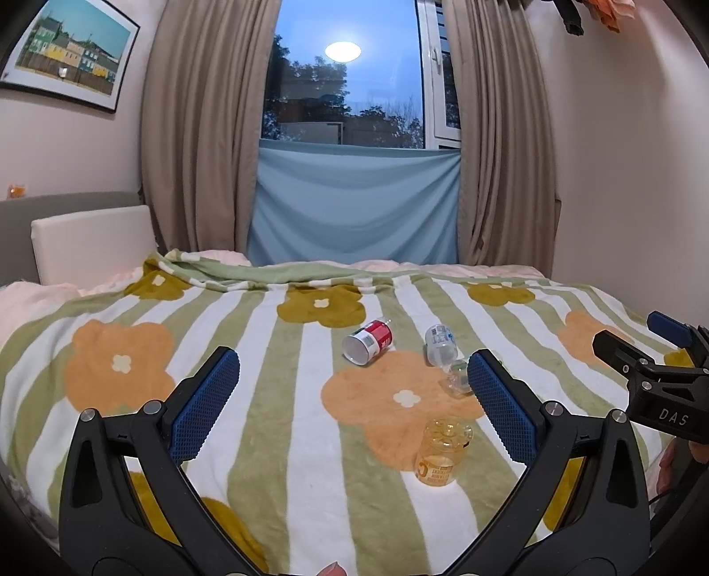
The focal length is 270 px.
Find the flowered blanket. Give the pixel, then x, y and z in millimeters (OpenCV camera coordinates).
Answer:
[275,443], at (-110, 241, 322)

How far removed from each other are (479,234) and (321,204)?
834 mm

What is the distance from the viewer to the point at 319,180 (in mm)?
1263

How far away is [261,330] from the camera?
62.6 centimetres

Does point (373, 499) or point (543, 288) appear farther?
point (543, 288)

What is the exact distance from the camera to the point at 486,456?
292 mm

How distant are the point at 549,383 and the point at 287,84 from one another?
1.670 meters

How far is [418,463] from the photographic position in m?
0.278

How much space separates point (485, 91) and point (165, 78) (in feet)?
5.346

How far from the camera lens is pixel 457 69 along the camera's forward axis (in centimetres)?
111.5

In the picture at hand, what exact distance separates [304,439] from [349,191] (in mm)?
1161

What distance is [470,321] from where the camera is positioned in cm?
68.7

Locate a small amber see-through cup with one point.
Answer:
[441, 452]

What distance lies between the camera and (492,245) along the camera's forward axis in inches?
53.66

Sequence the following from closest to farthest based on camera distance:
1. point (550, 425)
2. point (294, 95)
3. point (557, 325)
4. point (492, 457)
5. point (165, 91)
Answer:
point (550, 425), point (492, 457), point (557, 325), point (165, 91), point (294, 95)

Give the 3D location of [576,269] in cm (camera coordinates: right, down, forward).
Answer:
(121.5, -2.6, 112.0)

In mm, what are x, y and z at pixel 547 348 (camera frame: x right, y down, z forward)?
(481, 185, 533)

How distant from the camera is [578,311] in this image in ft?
2.148

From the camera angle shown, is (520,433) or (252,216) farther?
(252,216)
